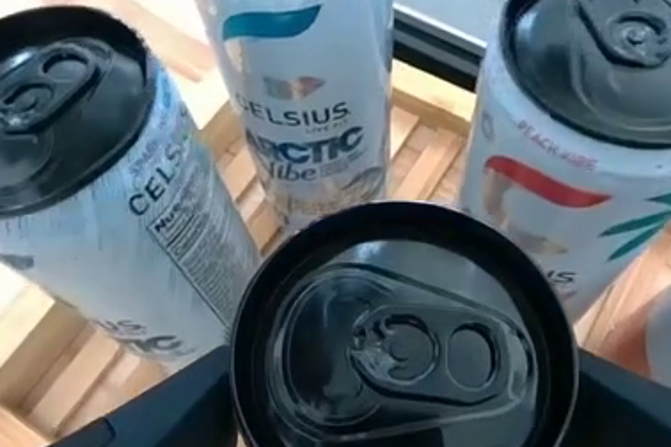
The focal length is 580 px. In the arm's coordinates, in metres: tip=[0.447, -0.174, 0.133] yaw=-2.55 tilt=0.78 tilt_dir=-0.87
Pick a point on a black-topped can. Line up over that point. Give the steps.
Black-topped can: at (249, 362)
Where the gripper would land: (402, 366)
Gap right in the image ~ -0.026 m
Gap up in the image ~ -0.002 m
Image right, in the arm's axes = (cos(yaw), sin(yaw)) = (cos(-2.55), sin(-2.55)) = (-0.830, -0.558)
Image up, in the arm's axes = (-sin(yaw), cos(yaw)) = (0.558, -0.830)
Move = gap right * image right + gap up * image up = -0.026 * (-0.830, -0.558) + (-0.002) * (0.558, -0.830) = (0.020, 0.016) m
Goal = tip + move = (0.447, -0.174) + (0.020, 0.016) = (0.467, -0.158) m
Distance to move = sqrt(0.020**2 + 0.016**2) = 0.026 m
Lined up before moving (within 0.02 m)? 0.026 >= 0.02, so no
